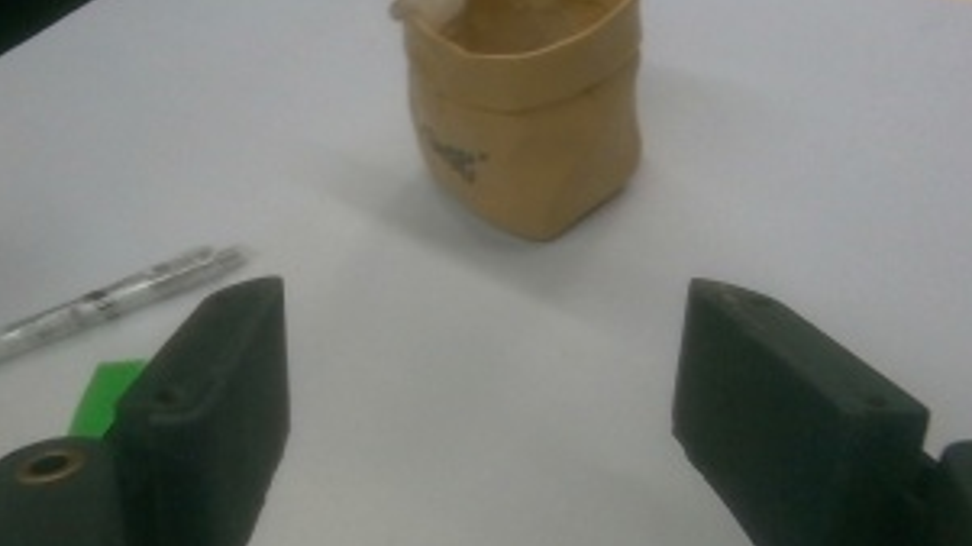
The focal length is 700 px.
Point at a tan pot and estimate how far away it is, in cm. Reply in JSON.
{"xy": [527, 85], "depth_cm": 20.0}
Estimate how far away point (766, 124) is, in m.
0.267
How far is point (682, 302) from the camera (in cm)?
22.3
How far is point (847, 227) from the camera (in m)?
0.229
